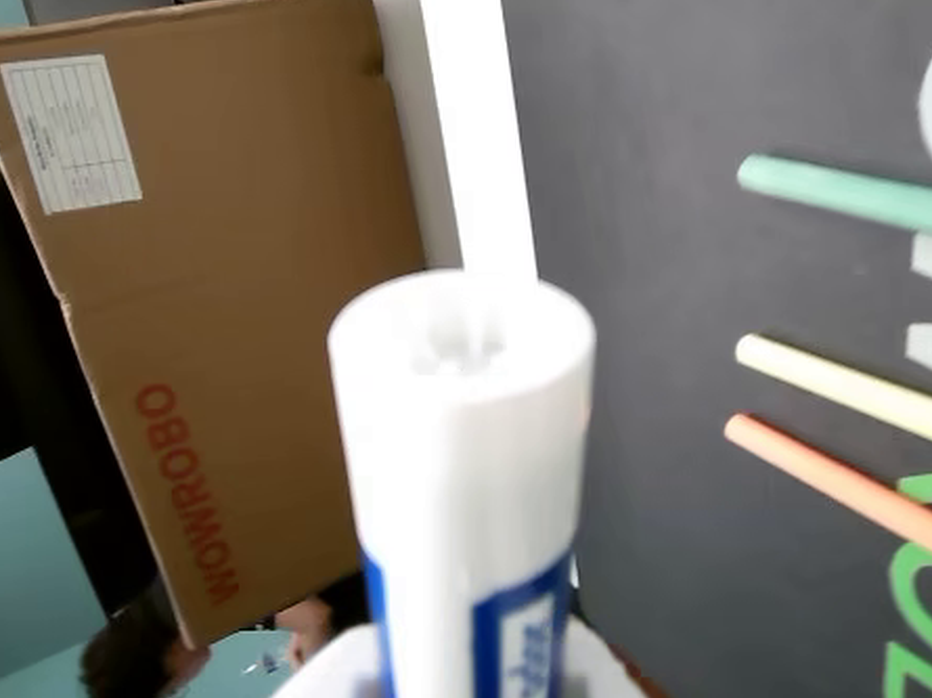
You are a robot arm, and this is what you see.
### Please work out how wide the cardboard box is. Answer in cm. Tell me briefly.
Just about 21.6 centimeters.

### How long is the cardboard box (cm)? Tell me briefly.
32.8 centimeters.

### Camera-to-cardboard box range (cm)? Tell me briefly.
Roughly 42.4 centimeters from the viewpoint.

